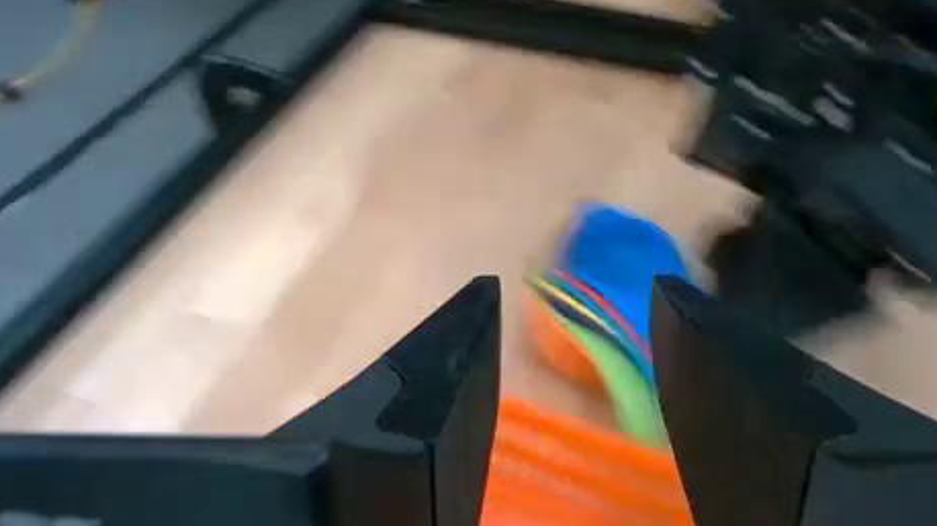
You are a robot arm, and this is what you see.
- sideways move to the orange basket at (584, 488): Right by 2 centimeters.
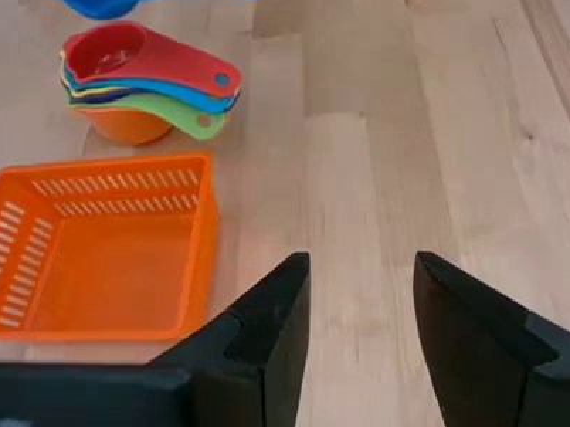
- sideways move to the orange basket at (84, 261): Left by 18 centimeters.
